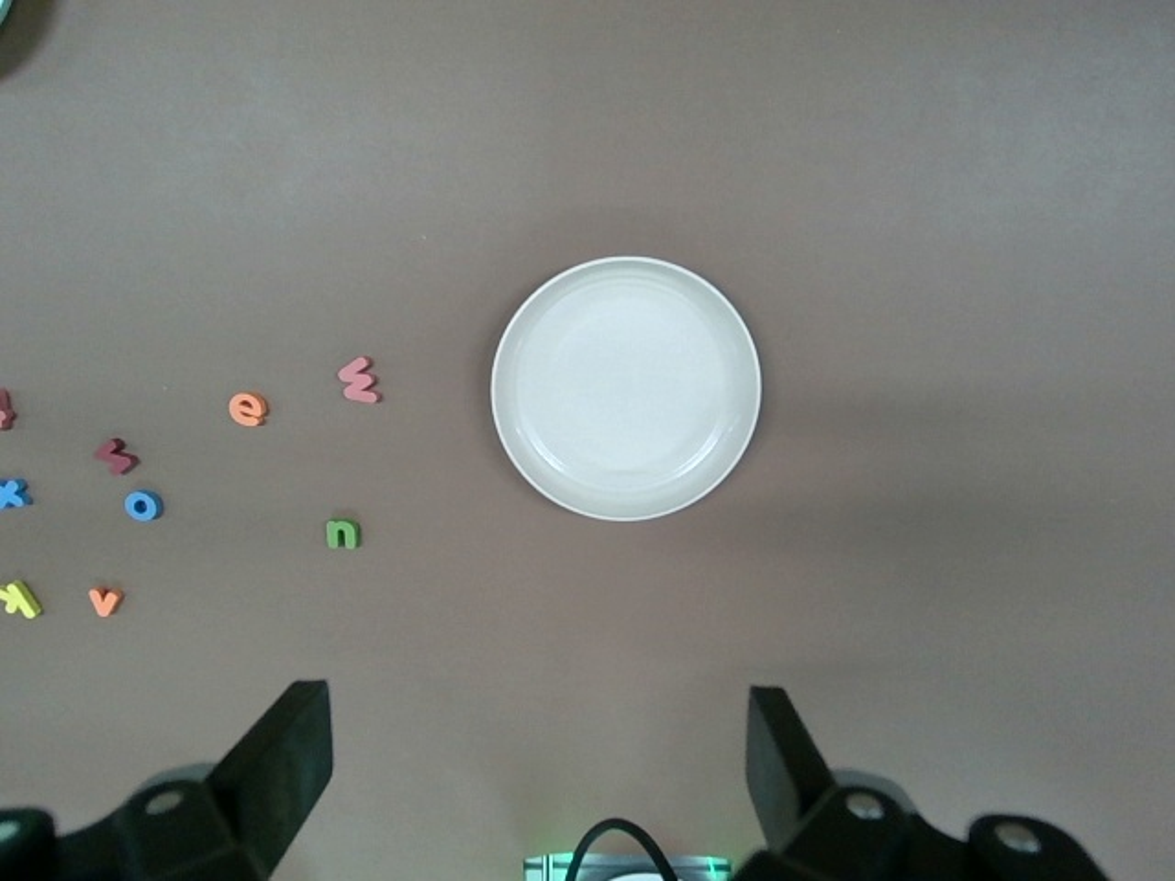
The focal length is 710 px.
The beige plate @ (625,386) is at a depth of 54.2 cm.
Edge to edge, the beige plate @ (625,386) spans 20.1 cm.
